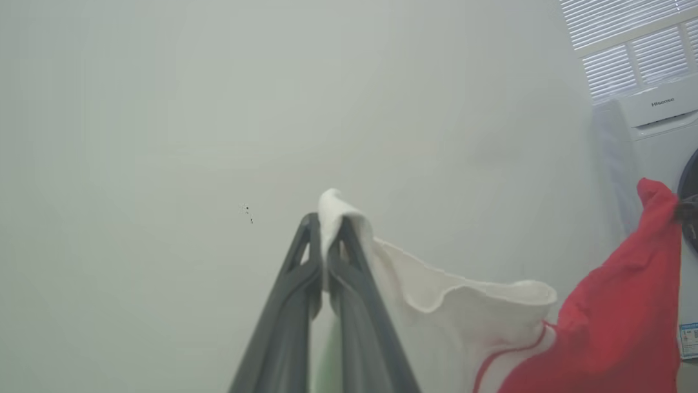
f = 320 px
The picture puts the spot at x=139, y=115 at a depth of 59 cm.
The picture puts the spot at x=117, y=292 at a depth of 53 cm.
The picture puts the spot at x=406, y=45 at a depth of 82 cm.
